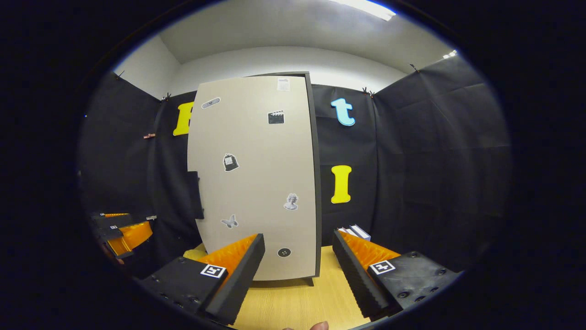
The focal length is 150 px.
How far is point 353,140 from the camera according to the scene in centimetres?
114.9

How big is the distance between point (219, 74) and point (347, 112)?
1.12m

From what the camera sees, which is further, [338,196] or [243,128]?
[338,196]

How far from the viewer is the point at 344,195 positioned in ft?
3.69

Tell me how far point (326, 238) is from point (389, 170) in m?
0.83

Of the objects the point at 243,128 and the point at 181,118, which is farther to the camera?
the point at 181,118

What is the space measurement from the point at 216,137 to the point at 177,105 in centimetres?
92.4

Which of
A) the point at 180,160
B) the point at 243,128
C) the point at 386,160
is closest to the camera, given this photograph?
the point at 243,128

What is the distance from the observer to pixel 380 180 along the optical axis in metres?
1.11

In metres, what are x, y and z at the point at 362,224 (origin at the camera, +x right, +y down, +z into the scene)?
(0.622, 0.575, 1.146)

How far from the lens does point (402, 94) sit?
2.527 feet

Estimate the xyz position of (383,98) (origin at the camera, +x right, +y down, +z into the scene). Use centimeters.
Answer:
(81.3, -72.4, 100.8)

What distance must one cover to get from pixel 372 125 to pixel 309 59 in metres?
0.94

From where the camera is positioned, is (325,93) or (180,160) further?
(325,93)

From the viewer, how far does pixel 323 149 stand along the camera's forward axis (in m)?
1.11

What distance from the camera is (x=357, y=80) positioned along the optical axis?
3.862 ft

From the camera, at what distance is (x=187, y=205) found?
2.397ft

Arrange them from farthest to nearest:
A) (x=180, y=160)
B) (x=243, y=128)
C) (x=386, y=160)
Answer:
1. (x=386, y=160)
2. (x=180, y=160)
3. (x=243, y=128)

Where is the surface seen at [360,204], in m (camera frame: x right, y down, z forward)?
(0.574, 0.353, 1.142)

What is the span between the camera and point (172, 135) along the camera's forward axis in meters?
0.71

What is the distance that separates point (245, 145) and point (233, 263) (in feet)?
0.87

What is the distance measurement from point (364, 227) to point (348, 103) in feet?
4.24

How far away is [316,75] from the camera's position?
105.7 centimetres
